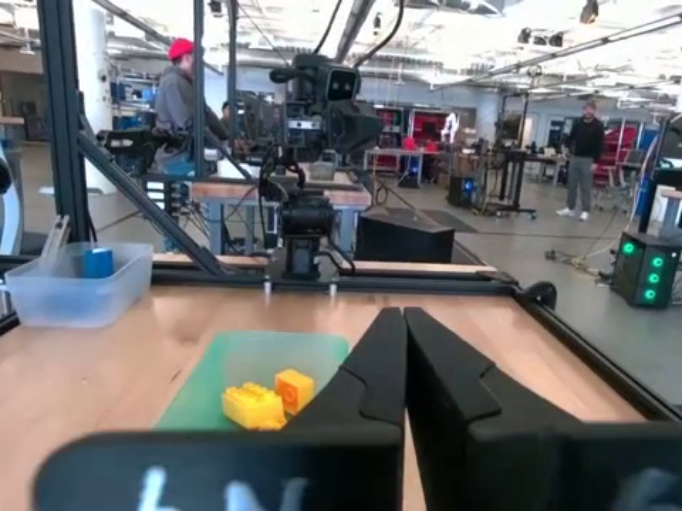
Distance, the spot at (x=654, y=332) to the spot at (x=613, y=154)?
[1] 322 cm
[2] 476 cm
[3] 217 cm
[4] 706 cm
Answer: [1]
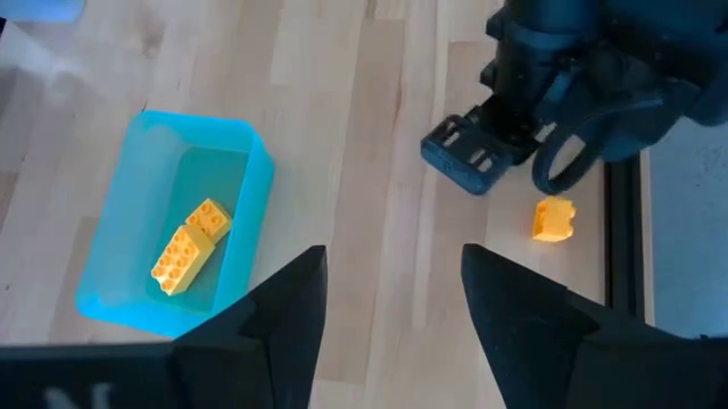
Distance, the spot at (x=323, y=92) to the spot at (x=55, y=316)?
[1] 74 cm
[2] 149 cm
[3] 37 cm
[4] 301 cm
Answer: [3]
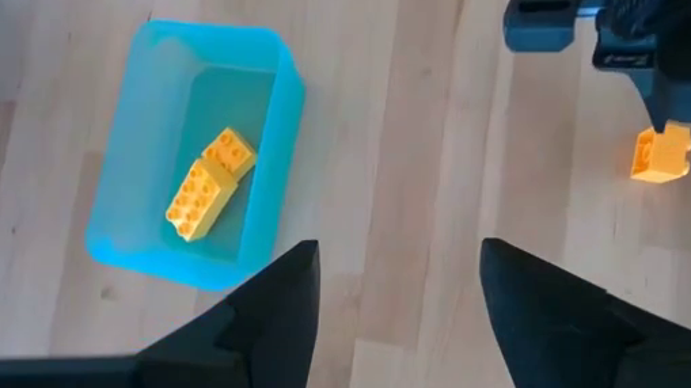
Distance, the spot at (x=200, y=297) to the spot at (x=365, y=117)?
[1] 44 cm
[2] 20 cm
Answer: [2]
